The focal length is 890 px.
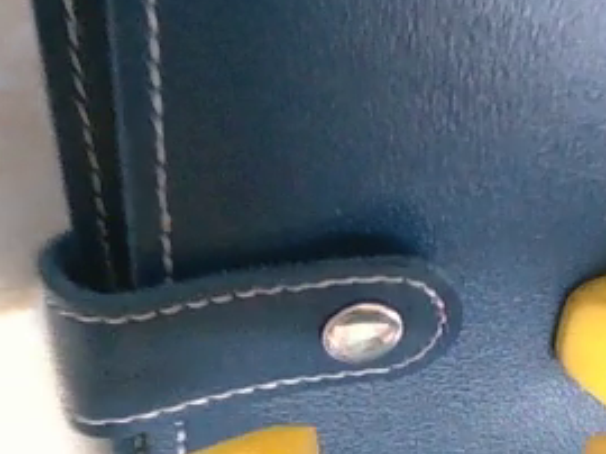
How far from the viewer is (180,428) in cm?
11.0

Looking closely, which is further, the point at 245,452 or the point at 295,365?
the point at 295,365

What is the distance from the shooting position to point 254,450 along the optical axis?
0.087 metres

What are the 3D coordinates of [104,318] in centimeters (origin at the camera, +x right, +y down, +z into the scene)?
(-2.0, 0.9, 9.8)

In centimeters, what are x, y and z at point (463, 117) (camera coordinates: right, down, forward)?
(1.8, -1.2, 9.5)

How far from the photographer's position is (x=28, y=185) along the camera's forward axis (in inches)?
4.86

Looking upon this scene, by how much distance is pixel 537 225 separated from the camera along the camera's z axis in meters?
0.108

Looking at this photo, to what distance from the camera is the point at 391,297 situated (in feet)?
0.348

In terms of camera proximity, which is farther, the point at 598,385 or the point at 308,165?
the point at 598,385

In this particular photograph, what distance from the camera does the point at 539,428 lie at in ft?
0.441

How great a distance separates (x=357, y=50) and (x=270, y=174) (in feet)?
0.054

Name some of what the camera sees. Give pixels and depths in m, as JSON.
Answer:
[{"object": "card holder", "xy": [416, 122], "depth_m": 0.094}]

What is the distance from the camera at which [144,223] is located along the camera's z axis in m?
0.095

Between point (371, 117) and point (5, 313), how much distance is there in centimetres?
6.1

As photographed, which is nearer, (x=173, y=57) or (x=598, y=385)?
(x=173, y=57)

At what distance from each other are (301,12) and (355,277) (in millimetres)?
33

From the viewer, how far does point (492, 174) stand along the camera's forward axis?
0.101m

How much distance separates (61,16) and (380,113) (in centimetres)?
3.2
